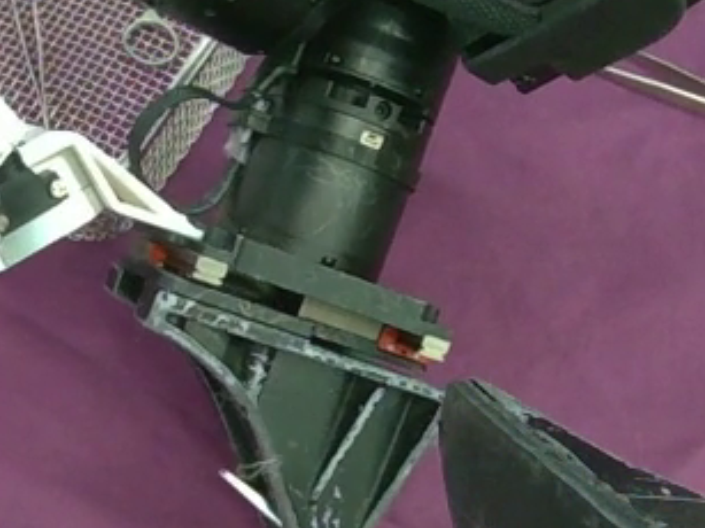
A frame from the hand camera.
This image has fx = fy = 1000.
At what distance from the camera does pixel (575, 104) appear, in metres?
about 0.466 metres
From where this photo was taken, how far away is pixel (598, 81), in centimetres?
about 47.2 centimetres
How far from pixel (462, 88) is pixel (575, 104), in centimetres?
about 4.9 centimetres
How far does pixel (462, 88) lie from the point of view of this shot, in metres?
about 0.465 metres
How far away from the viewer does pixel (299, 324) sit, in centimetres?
about 29.3 centimetres
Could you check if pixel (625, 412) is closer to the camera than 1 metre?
yes
